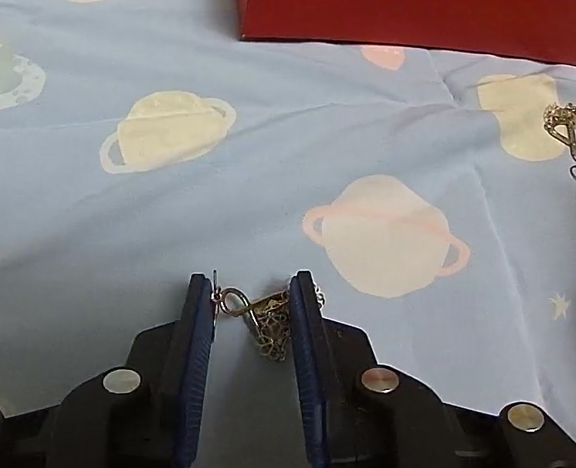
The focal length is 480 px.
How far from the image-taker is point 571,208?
0.169 m

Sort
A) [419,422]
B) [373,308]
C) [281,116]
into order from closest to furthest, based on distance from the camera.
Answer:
[419,422] < [373,308] < [281,116]

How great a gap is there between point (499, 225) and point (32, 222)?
15.2cm

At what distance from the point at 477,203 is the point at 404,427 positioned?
0.357 feet

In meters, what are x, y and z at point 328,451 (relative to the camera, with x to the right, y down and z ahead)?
(0.007, 0.035, 0.072)

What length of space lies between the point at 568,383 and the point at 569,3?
15.2cm

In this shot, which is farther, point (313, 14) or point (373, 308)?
point (313, 14)

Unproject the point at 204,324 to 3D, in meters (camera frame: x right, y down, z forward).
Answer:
(-0.018, 0.021, 0.105)

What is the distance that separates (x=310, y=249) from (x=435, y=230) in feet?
0.141

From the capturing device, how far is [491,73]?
0.186 metres

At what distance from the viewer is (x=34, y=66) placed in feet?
0.476

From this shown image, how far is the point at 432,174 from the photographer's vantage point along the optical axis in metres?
0.160

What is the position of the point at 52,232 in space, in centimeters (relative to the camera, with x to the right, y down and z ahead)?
(-6.7, 0.1, 12.6)

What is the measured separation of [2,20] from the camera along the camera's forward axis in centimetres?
15.0

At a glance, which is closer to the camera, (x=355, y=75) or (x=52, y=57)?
(x=52, y=57)

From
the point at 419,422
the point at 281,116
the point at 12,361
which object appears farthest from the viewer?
the point at 281,116

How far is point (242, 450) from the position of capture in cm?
11.5

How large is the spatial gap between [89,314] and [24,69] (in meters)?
0.093

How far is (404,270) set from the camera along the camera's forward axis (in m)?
0.144

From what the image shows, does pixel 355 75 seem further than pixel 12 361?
Yes

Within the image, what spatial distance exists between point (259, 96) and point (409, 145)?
0.055 m

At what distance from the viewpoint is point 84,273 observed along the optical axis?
0.124 meters

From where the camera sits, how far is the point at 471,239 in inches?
6.05
